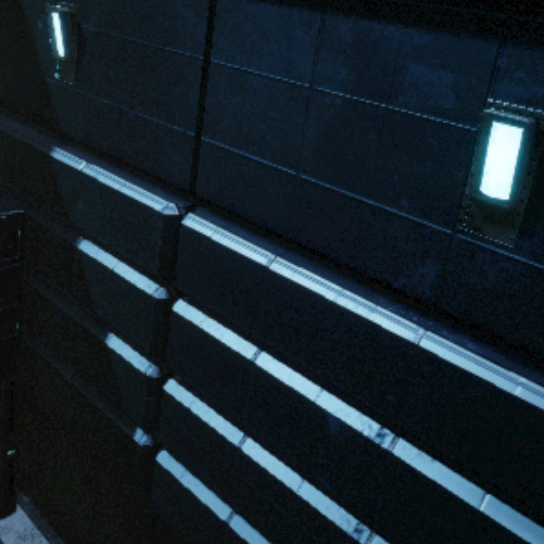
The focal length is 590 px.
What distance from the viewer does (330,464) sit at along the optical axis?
5120mm

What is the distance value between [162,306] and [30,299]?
2862 mm

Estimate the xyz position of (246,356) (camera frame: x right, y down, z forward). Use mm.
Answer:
(-209, 742, 5577)

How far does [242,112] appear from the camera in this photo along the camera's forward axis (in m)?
5.22

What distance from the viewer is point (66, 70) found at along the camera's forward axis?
7.04m

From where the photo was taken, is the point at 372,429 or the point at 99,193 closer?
the point at 372,429

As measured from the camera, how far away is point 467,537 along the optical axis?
4.34 meters

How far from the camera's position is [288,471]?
561cm

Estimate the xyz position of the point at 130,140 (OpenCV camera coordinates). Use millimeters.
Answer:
(-1523, -1473, 6457)

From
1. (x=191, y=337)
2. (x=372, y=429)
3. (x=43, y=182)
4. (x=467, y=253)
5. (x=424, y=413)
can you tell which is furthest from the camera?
(x=43, y=182)

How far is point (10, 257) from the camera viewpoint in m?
8.12

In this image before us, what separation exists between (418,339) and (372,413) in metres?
0.94

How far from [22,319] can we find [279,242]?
4812 millimetres

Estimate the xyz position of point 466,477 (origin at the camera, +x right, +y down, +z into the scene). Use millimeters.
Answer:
(1426, 1462, 4360)

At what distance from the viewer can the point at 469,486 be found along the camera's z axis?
4.31m

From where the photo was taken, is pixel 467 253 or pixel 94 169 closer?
pixel 467 253

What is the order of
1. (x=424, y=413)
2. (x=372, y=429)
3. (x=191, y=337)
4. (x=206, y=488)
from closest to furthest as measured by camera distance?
(x=424, y=413)
(x=372, y=429)
(x=191, y=337)
(x=206, y=488)

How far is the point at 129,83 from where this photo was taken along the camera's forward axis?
6273mm

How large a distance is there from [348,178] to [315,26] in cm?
125

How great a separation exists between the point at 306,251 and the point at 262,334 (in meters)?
0.83

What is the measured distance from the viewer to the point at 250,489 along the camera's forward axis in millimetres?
5937

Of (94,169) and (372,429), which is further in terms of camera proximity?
(94,169)

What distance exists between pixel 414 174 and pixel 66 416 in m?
6.08
